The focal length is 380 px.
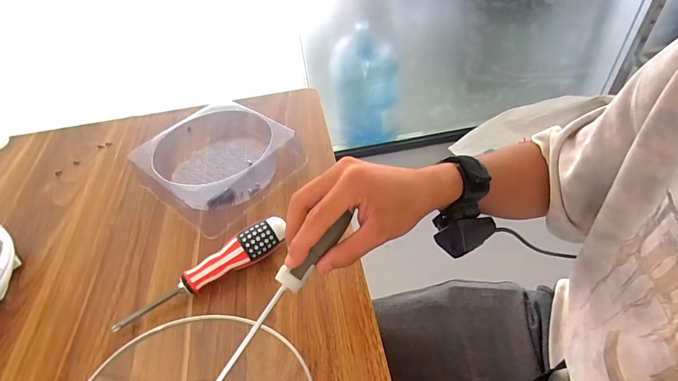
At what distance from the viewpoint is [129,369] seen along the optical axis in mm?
336

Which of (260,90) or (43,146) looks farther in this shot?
(260,90)

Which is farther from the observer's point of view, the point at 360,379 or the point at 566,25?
the point at 566,25

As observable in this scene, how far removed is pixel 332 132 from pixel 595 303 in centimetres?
137.2

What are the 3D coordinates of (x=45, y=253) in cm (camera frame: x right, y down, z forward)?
(-34.3, 7.4, 45.0)

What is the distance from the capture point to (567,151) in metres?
0.366

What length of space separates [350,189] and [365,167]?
0.023 metres

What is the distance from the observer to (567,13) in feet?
4.532

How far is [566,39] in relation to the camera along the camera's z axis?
1.431 meters

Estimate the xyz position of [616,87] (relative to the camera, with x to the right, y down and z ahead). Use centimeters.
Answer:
(110.2, -40.8, 146.4)

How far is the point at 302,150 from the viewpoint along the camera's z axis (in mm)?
525

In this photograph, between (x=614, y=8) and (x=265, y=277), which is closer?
(x=265, y=277)

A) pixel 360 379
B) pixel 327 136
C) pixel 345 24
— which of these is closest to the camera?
pixel 360 379

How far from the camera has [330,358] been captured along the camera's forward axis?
33.0cm

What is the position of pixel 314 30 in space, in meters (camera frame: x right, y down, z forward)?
(-0.086, -0.568, 1.336)

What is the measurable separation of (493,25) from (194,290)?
1350 mm

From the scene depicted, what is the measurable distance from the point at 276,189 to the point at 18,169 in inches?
16.16

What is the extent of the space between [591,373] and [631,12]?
158.3 cm

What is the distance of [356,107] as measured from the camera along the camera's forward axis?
4.690 feet

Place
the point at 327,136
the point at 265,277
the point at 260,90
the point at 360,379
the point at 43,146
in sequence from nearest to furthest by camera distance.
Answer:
the point at 360,379, the point at 265,277, the point at 327,136, the point at 43,146, the point at 260,90

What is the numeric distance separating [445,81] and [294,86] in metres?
0.625

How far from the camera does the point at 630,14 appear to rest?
1.371 metres

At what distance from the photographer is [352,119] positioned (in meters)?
1.454
